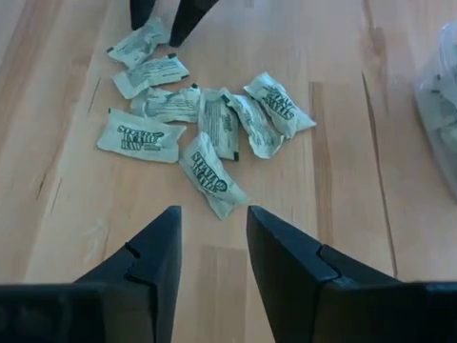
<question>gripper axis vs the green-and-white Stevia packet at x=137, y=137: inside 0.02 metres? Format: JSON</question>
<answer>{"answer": false}</answer>
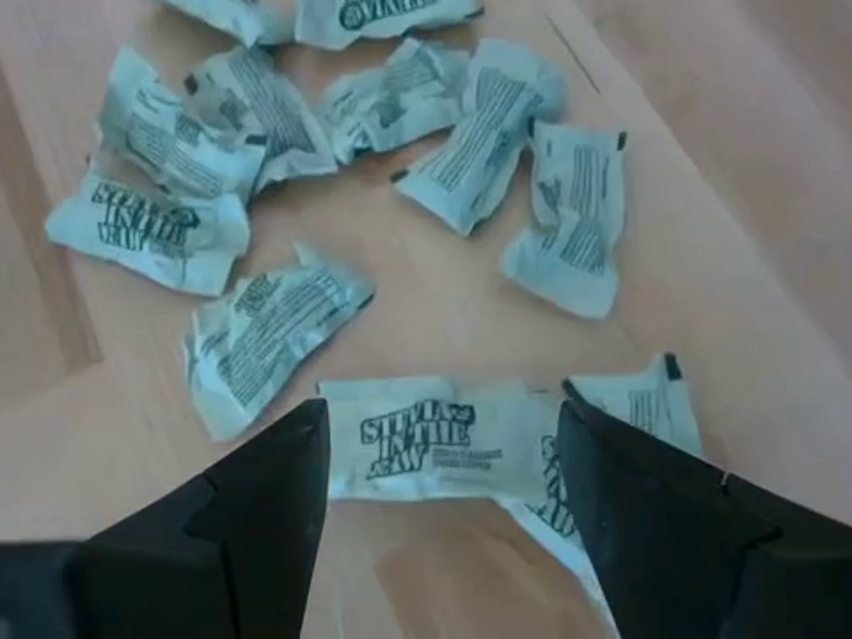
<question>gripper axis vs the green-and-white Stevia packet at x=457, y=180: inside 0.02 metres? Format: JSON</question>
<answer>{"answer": false}</answer>
